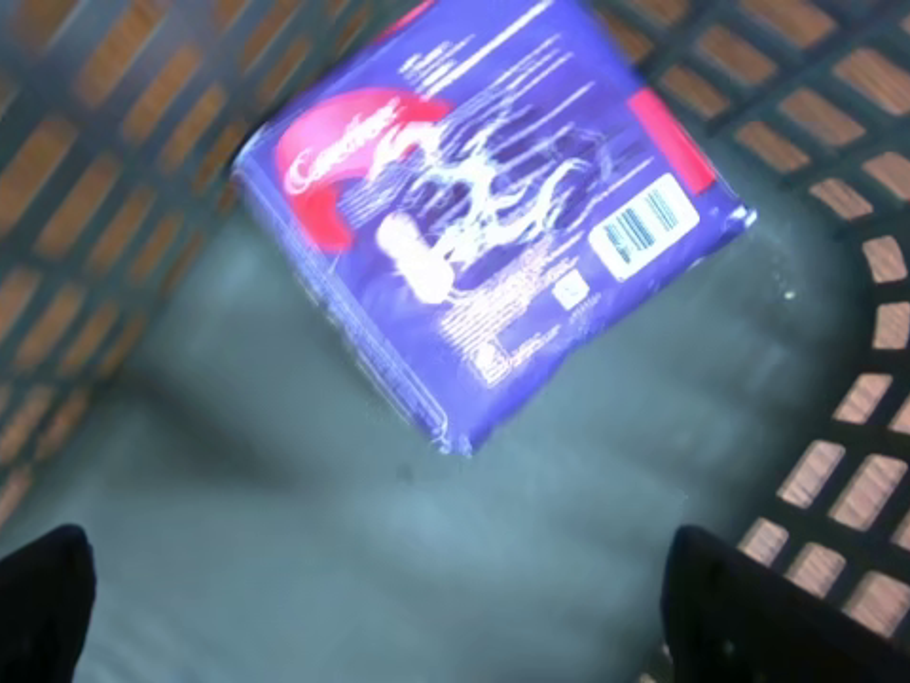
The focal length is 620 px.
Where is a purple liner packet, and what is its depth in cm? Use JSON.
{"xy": [486, 192], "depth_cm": 19.0}
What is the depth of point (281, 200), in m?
0.193
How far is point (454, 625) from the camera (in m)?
0.242
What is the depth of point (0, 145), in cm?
12.2
